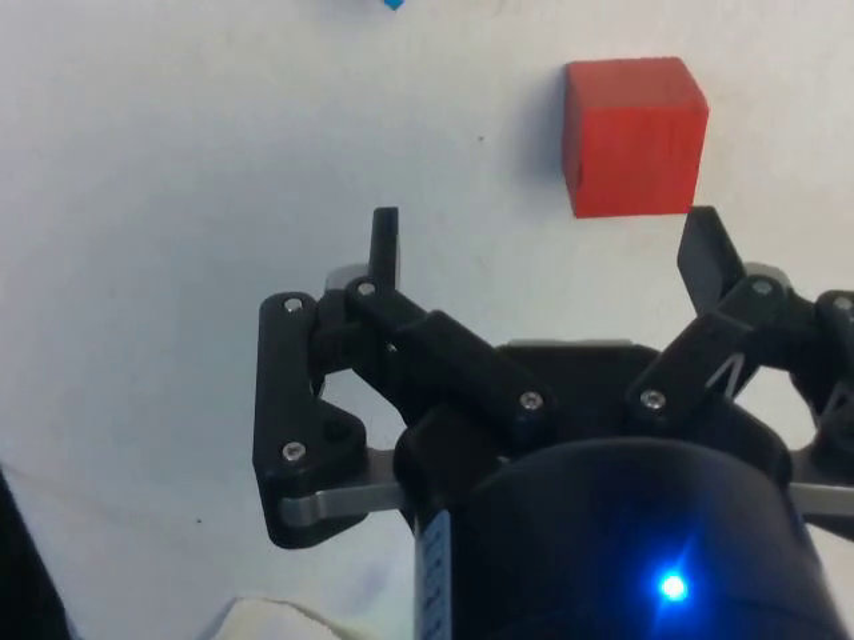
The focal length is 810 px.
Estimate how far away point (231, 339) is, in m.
0.456
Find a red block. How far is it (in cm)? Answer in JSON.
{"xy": [635, 116], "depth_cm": 31.8}
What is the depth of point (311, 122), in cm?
37.6
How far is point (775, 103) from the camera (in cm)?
36.6
